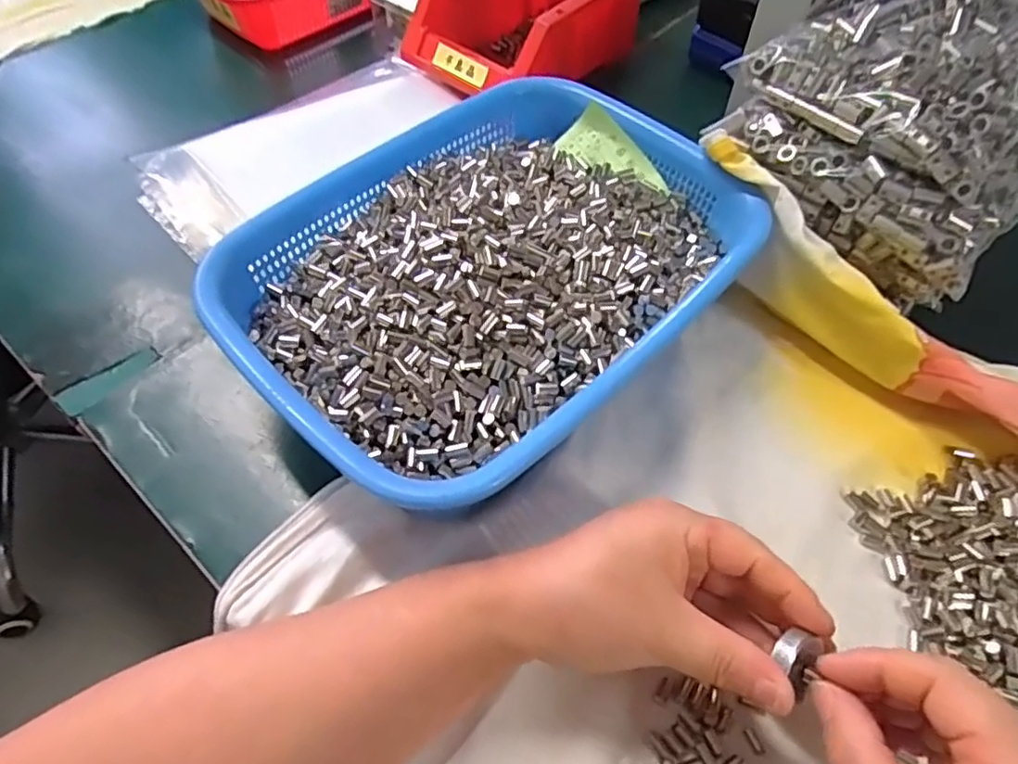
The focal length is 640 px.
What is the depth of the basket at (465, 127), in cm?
36.8
